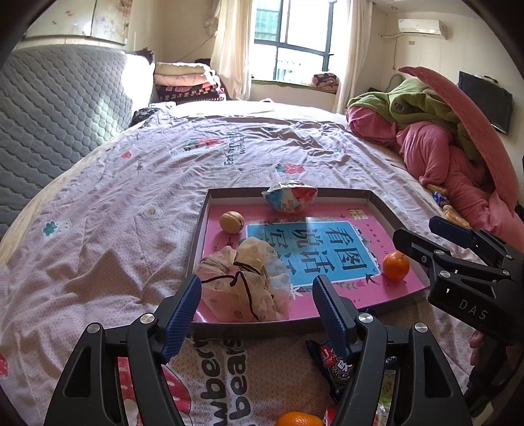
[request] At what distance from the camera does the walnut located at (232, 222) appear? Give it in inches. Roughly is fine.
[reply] 10
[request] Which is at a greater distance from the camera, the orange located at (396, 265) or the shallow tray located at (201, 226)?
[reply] shallow tray
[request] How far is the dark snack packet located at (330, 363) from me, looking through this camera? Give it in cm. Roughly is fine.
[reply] 13
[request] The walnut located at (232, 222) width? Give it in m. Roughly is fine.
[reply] 0.03
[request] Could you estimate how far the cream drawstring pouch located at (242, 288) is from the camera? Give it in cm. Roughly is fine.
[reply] 16
